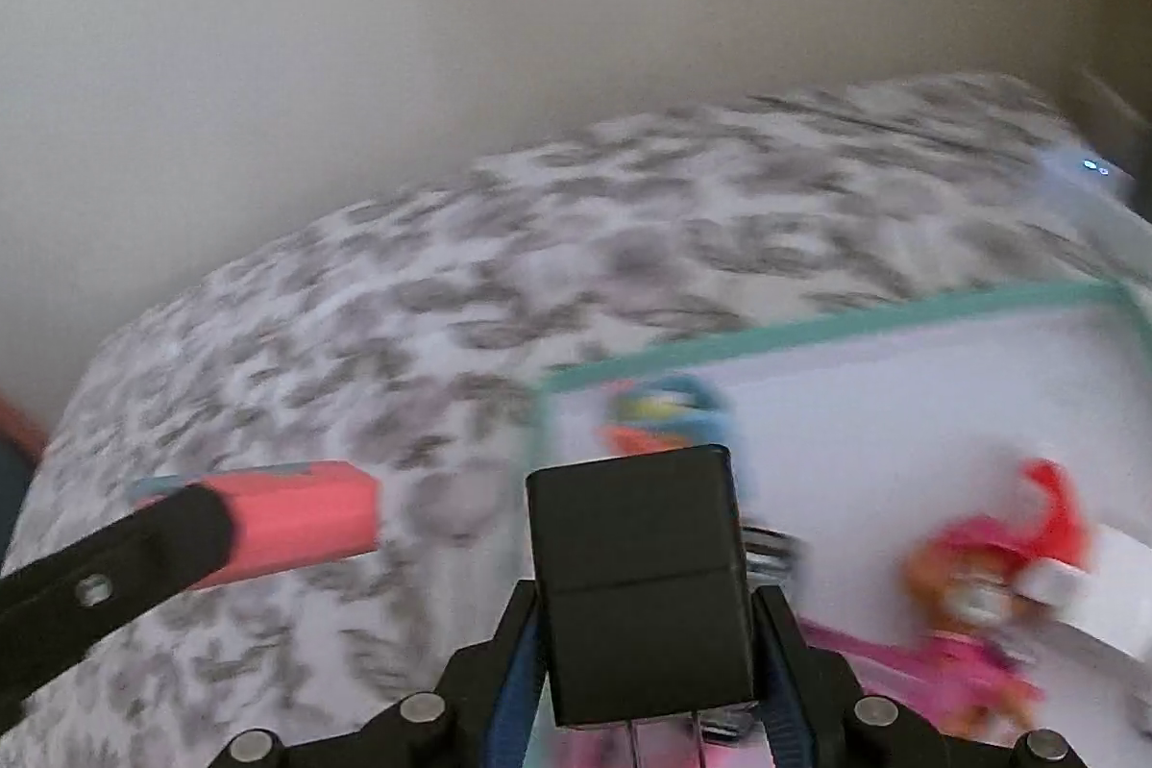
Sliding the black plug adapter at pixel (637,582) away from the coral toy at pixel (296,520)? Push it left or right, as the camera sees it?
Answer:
right
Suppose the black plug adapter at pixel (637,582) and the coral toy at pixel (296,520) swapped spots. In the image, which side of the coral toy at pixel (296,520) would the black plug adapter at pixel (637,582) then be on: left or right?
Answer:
left
